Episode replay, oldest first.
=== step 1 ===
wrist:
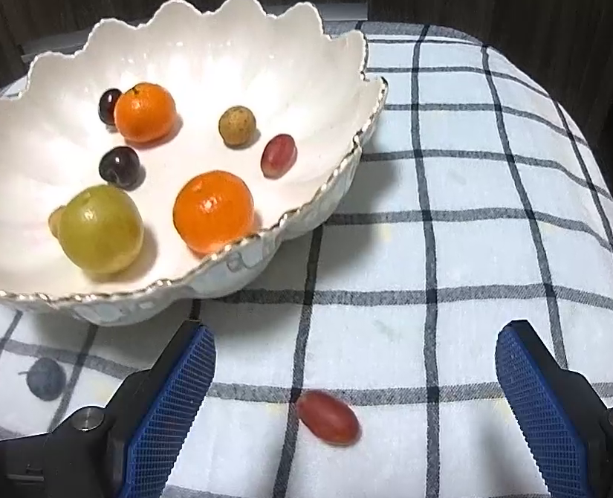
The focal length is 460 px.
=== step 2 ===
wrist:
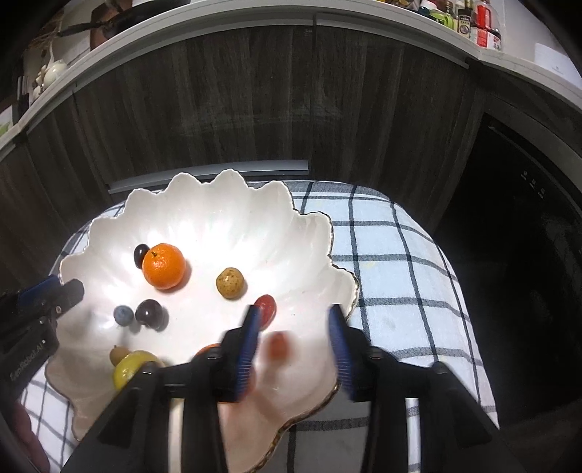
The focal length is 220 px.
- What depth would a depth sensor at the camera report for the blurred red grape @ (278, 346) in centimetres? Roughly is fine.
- about 16 cm
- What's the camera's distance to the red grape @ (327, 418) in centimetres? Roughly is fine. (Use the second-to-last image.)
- about 18 cm
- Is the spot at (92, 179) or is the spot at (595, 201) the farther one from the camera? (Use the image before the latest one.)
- the spot at (92, 179)
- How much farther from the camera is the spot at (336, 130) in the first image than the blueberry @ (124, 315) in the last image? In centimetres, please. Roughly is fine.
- 10 cm
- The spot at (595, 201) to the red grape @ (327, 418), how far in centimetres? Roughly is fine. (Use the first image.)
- about 22 cm
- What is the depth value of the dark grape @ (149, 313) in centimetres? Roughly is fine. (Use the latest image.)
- about 16 cm
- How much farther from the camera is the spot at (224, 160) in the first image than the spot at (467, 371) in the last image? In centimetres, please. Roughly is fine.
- 16 cm
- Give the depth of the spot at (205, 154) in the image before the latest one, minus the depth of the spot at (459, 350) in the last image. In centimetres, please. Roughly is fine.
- 15 cm
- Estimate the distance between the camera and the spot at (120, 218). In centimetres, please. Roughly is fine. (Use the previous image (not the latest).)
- about 22 cm
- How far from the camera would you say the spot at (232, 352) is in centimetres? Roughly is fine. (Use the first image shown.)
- about 22 cm
